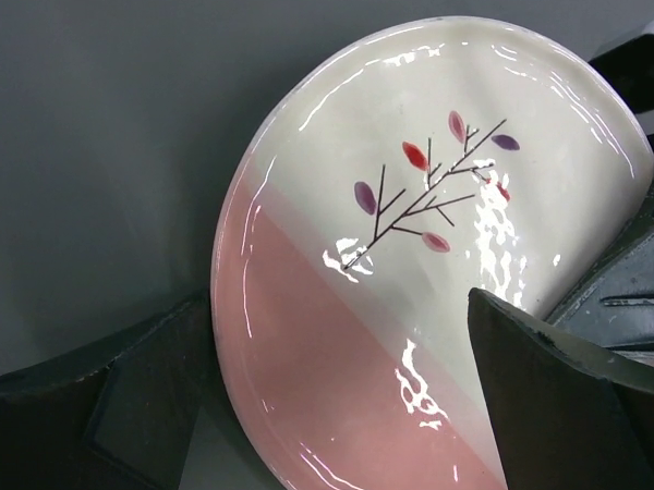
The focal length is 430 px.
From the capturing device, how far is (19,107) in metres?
0.131

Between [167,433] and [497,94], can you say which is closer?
[167,433]

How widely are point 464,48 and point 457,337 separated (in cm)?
11.6

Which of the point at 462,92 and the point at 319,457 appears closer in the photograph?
the point at 319,457

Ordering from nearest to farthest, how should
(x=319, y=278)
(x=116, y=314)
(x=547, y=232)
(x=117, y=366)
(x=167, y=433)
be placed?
(x=117, y=366), (x=167, y=433), (x=116, y=314), (x=319, y=278), (x=547, y=232)

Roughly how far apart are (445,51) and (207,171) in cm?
10.5

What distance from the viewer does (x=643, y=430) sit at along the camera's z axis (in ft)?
0.196

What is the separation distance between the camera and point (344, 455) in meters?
0.150

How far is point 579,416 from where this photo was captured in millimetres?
76

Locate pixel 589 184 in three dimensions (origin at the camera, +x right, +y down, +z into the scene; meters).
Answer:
(0.115, -0.026, 0.182)

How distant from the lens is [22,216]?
0.128m

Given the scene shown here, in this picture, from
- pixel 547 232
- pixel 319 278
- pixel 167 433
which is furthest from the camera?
pixel 547 232

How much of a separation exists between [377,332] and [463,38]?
12.2cm

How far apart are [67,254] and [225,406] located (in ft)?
0.234

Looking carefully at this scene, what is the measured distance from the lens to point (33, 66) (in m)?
0.134

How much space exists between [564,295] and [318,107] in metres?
0.128

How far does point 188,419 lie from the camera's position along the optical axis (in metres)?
0.123

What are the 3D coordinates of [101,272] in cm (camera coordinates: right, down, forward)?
(-7.1, 0.9, 13.6)

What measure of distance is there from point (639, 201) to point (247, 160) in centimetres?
16.9

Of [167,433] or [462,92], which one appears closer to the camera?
[167,433]

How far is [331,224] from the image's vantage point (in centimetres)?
15.9

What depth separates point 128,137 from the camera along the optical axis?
145 millimetres

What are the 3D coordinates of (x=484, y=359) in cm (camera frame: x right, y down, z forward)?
(4.8, 3.5, 12.9)
